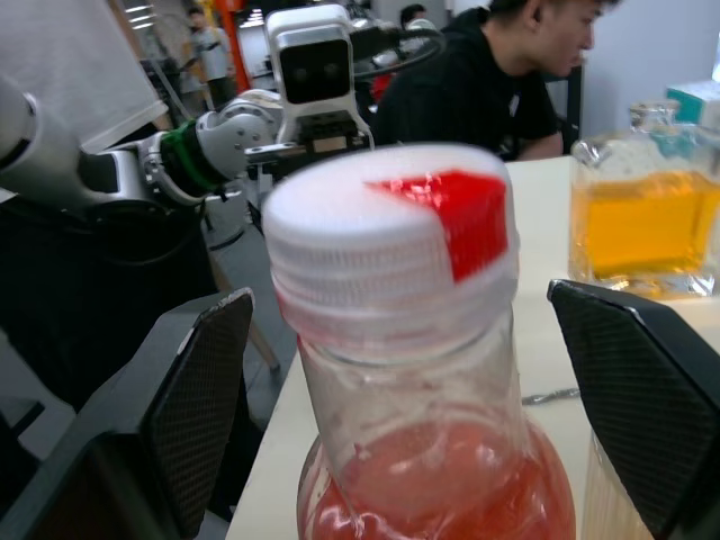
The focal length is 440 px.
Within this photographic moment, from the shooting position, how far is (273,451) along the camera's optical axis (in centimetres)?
26.2

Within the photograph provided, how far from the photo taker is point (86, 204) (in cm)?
36.4

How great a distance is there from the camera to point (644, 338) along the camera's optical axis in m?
0.069

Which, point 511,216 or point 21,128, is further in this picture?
point 21,128

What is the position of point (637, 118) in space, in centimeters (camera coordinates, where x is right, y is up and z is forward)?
(19.1, 10.1, 30.1)

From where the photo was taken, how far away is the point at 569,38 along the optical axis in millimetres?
880

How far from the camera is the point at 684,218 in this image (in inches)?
11.72

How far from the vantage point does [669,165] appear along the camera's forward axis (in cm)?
28.8

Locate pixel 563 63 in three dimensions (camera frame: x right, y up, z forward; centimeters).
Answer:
(42.6, 42.5, 92.0)

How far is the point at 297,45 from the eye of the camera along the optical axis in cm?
22.6

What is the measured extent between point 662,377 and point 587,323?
22 mm

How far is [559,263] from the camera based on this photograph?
0.399 metres

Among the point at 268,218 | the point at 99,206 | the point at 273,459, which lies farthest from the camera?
the point at 99,206

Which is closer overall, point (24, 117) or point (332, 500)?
point (332, 500)

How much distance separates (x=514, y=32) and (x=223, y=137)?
2.578 ft

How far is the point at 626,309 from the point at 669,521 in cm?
3.2

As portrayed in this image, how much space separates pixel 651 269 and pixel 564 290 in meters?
0.280

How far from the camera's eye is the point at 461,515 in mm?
86

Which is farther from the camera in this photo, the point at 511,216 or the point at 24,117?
the point at 24,117

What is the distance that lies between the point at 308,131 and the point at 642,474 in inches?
9.29

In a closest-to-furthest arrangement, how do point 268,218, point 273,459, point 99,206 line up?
point 268,218 → point 273,459 → point 99,206

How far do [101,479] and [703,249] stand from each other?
0.373 m

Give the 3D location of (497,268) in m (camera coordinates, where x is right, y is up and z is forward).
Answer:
(0.020, 0.000, 0.066)
